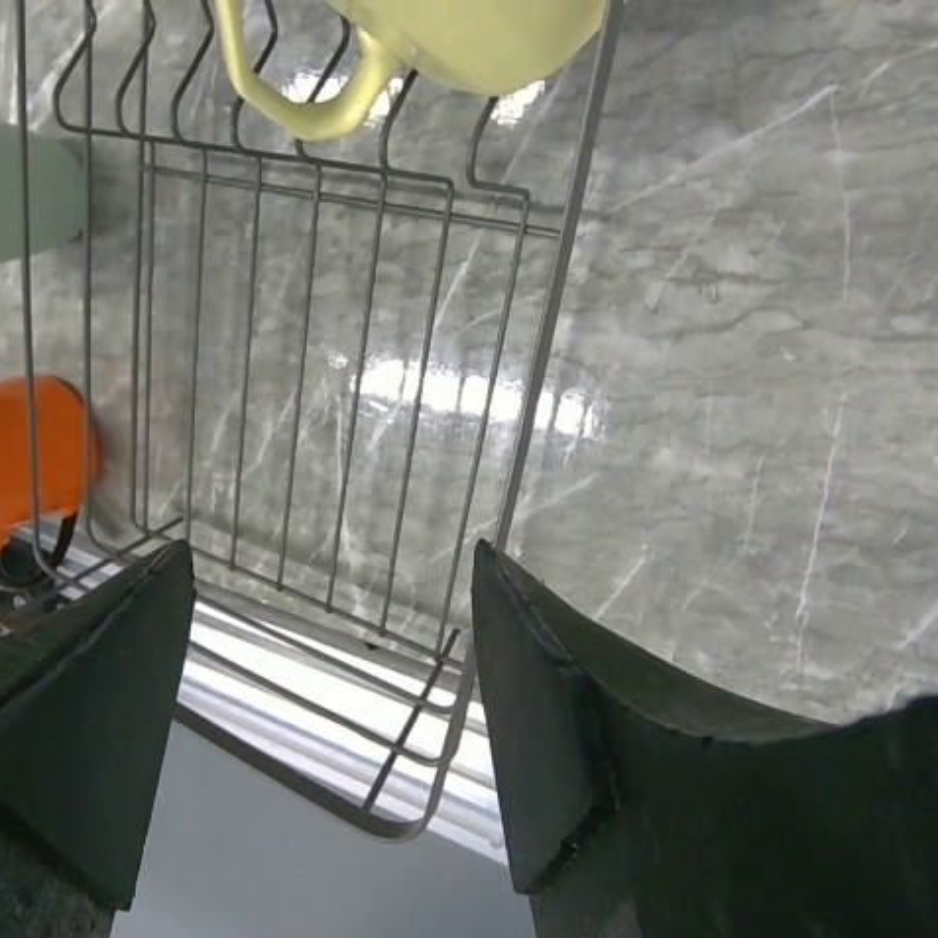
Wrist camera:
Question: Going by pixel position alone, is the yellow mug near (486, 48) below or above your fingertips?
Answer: Above

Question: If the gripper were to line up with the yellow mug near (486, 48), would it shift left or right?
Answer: Right

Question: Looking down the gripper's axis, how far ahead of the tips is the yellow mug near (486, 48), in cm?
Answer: 12.2 cm

